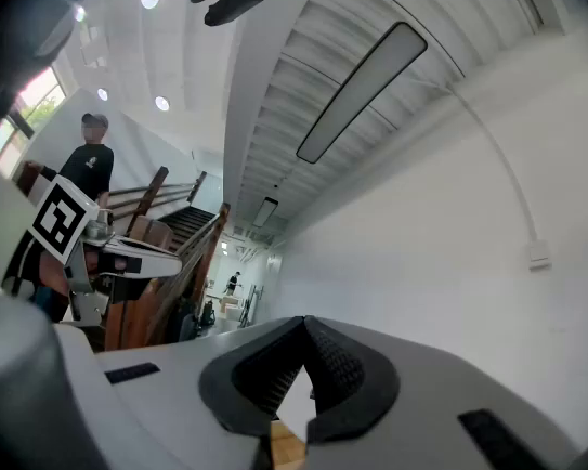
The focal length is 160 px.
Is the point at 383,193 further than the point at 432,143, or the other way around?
the point at 383,193

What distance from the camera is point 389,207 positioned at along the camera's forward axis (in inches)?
40.73

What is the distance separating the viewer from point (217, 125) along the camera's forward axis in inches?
117.56

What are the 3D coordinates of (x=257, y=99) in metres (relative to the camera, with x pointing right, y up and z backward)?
(-0.303, 1.057, -1.071)

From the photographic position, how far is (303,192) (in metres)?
2.419

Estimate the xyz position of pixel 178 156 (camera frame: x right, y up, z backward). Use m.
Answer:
(-2.593, 1.749, -3.103)

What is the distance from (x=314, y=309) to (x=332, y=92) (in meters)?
1.918

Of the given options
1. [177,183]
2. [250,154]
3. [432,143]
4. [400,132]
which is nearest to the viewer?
[432,143]

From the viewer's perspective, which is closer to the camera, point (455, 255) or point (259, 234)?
point (455, 255)

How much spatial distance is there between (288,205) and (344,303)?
2.108m

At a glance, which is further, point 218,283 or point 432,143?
point 218,283

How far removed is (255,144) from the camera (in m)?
1.743

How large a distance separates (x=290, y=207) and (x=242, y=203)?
100.7 centimetres

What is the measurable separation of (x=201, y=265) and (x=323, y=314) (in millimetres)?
2058

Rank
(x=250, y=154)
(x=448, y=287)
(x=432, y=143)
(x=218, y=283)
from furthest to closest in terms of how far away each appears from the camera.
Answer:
(x=218, y=283) → (x=250, y=154) → (x=432, y=143) → (x=448, y=287)

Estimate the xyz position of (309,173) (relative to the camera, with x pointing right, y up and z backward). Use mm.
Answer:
(185, 778, -2010)

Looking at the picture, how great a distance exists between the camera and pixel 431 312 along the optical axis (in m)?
0.564

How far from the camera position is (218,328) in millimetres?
3263

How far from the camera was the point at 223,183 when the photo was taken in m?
2.268

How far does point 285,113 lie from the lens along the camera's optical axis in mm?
1315

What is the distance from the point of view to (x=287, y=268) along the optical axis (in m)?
2.652

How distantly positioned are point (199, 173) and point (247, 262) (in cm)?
325.8

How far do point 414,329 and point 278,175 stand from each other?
2.187 metres
